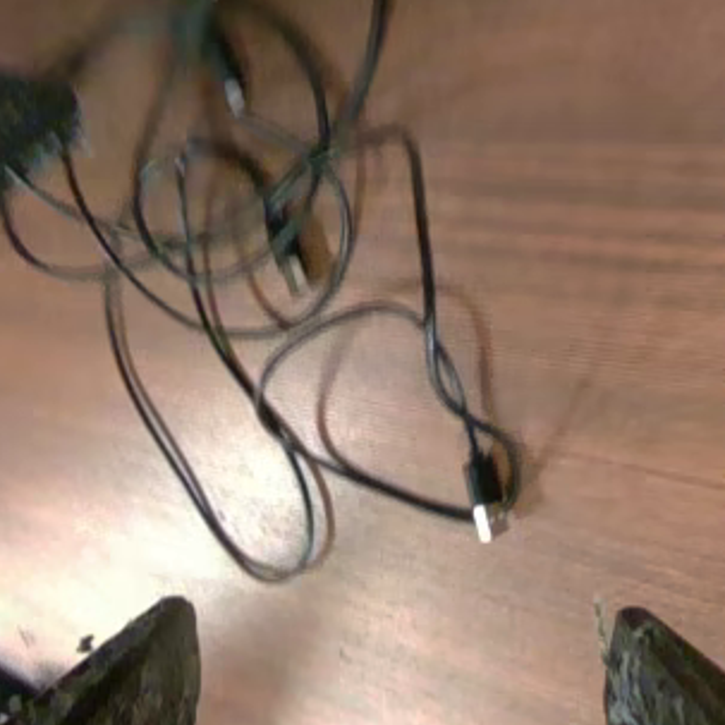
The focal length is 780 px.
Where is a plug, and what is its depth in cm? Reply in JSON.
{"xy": [482, 474], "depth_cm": 29.6}
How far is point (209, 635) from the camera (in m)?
0.42
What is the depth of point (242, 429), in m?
0.37
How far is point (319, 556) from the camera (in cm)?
36.0
